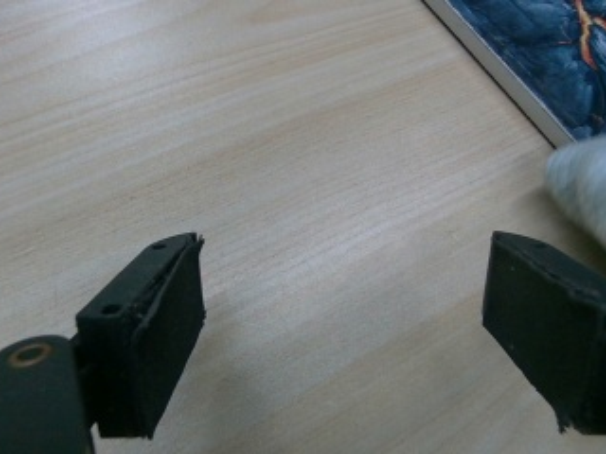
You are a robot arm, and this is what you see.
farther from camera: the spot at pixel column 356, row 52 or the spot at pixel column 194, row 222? the spot at pixel column 356, row 52
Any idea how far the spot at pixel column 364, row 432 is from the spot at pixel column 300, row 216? 0.063 m
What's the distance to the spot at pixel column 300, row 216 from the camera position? 0.129 m
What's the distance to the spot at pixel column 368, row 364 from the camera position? 0.111 m
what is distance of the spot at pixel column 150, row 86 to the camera 0.148 m
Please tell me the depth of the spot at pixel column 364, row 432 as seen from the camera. 0.104 m
